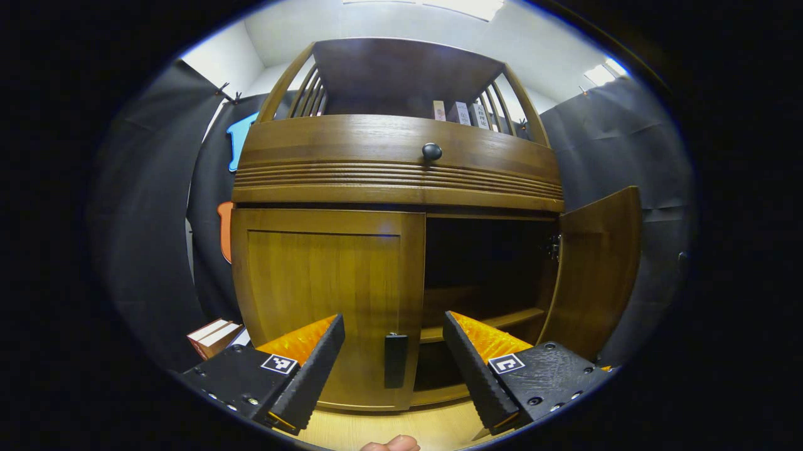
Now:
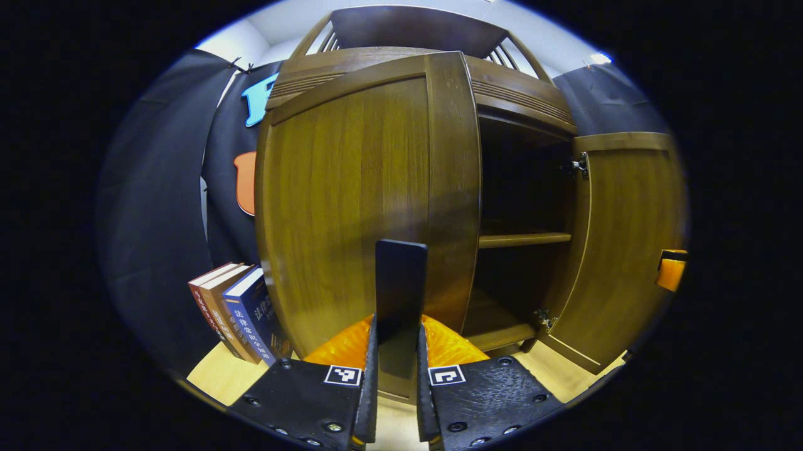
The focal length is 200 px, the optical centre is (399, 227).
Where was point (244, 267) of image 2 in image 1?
[234, 325]
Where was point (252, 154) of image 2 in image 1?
[231, 205]
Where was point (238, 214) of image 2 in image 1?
[221, 263]
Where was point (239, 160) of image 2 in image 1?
[222, 209]
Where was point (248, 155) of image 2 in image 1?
[229, 204]
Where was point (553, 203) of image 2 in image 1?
[527, 280]
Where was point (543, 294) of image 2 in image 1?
hidden
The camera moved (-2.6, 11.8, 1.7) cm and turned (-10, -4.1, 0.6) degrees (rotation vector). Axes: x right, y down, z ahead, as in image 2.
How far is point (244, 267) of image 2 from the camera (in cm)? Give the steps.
In image 1: (234, 325)
Lens distortion: too large to triangulate
Depth by eye ~ 35.1 cm
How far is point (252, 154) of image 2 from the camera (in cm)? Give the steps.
In image 1: (231, 205)
Lens distortion: too large to triangulate
Depth by eye ~ 54.6 cm
